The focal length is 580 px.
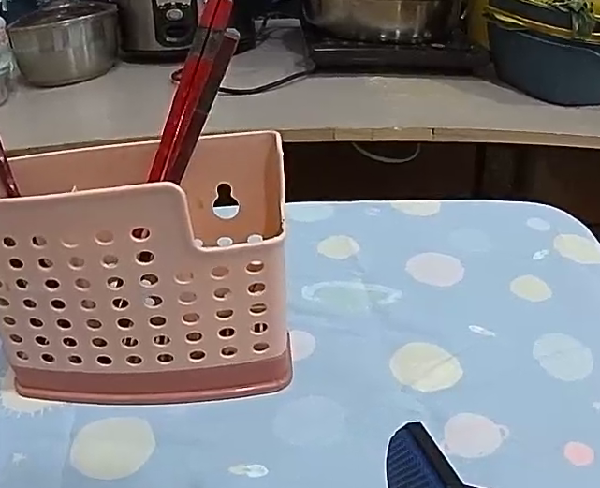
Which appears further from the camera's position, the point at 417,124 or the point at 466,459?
the point at 417,124

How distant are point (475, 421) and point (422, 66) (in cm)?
63.4

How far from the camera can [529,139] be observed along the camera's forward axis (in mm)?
665

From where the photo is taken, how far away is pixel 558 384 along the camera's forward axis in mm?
351

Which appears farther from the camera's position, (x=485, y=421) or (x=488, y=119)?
(x=488, y=119)

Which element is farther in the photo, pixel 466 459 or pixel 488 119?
pixel 488 119

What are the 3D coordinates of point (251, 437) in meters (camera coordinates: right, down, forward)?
(-0.026, 0.112, 0.322)

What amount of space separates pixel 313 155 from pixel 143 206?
505 millimetres

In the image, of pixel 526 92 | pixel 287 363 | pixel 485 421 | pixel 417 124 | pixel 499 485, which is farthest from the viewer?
pixel 526 92

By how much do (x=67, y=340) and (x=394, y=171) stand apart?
0.57 meters

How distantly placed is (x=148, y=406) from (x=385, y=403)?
147mm

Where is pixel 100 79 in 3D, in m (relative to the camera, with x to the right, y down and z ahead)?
(-0.311, -0.270, 0.868)

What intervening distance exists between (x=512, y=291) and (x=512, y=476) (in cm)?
17.7

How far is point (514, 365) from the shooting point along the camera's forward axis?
367mm

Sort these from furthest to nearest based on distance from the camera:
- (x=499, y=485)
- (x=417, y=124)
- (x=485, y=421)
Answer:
(x=417, y=124)
(x=485, y=421)
(x=499, y=485)

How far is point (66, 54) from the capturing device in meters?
0.83

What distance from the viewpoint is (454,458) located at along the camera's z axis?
0.30 meters

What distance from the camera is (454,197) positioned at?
83.2cm

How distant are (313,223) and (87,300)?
263mm

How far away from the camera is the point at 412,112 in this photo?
0.70 m

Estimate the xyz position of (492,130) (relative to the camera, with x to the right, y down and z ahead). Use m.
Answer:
(0.234, -0.136, 0.663)

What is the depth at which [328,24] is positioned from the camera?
85.2 centimetres

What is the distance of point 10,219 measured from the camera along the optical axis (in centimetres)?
27.8
